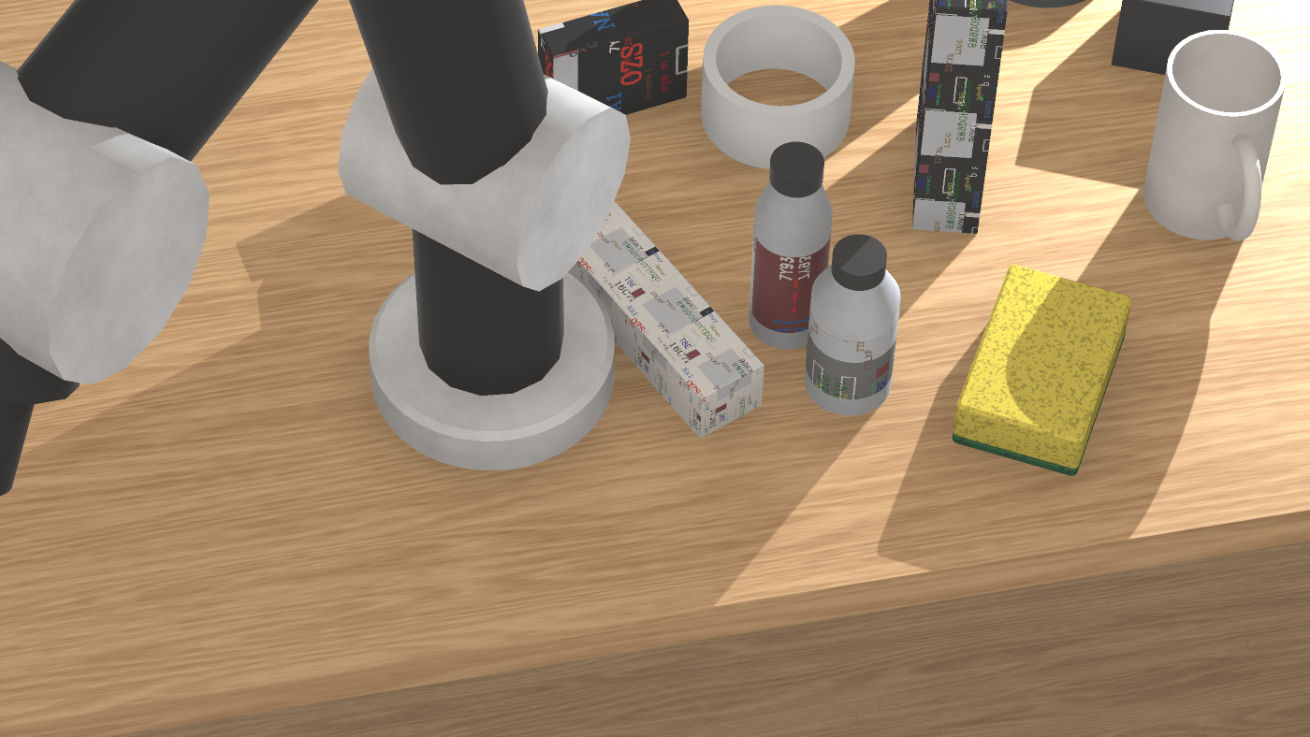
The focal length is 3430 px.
Between the spot at (56,2) and the spot at (1239,588), what's closest to the camera?
A. the spot at (1239,588)
B. the spot at (56,2)
B
Quick one: depth of the spot at (1061,168)?
A. 15 feet
B. 7 feet
B
Depth of the box @ (670,328) from the viewer?
A. 6 feet
B. 9 feet
C. 13 feet
A
